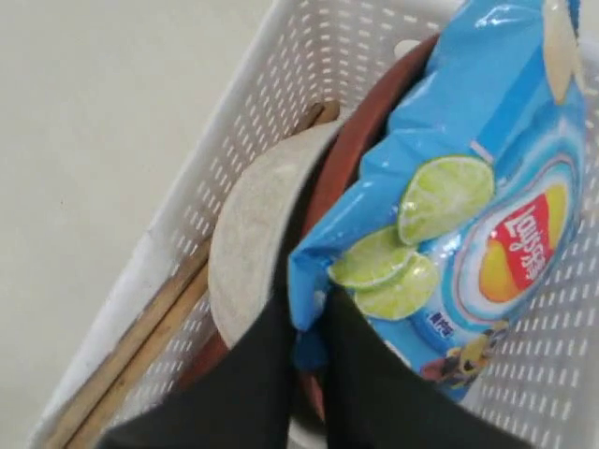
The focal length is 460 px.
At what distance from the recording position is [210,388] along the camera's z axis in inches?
2.76

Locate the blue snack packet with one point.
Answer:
(468, 206)

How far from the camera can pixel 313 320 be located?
99 millimetres

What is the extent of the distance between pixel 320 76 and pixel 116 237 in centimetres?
13.8

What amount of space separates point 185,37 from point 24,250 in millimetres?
152

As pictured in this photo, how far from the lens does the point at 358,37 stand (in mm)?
214

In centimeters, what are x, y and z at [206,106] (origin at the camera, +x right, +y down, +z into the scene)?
(-5.4, -5.8, 26.9)

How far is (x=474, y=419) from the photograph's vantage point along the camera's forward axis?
63 millimetres

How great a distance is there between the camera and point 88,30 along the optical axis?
0.291 m

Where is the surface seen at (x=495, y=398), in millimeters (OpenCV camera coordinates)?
(87, 86, 207)

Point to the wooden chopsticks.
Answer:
(140, 337)

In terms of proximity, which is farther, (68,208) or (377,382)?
(68,208)

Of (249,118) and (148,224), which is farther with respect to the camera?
(148,224)

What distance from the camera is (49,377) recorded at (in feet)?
0.751

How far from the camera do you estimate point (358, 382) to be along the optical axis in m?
0.073

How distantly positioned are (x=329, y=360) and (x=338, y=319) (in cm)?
1.2

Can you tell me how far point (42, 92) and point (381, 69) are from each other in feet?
0.659

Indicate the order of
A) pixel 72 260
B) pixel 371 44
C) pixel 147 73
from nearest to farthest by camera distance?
pixel 371 44 < pixel 72 260 < pixel 147 73

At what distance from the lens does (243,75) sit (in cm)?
17.7
